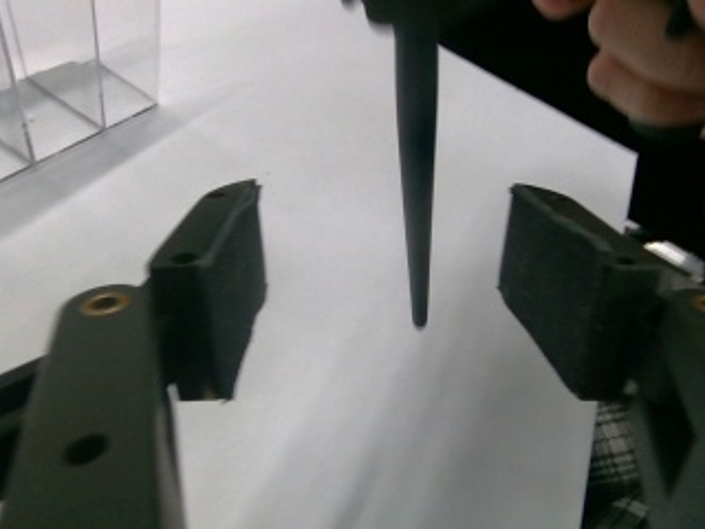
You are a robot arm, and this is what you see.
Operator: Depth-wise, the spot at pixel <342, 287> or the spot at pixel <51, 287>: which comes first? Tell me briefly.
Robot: The spot at pixel <51, 287> sits closer.
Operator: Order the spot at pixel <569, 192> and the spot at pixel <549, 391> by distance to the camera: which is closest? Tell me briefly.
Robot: Going with the spot at pixel <549, 391>.
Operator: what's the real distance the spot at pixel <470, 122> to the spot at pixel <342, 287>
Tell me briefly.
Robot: roughly 22 cm
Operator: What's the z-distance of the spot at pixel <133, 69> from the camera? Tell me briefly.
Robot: About 25 cm.
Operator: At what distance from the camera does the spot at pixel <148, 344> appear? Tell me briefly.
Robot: It's roughly 6 cm from the lens.
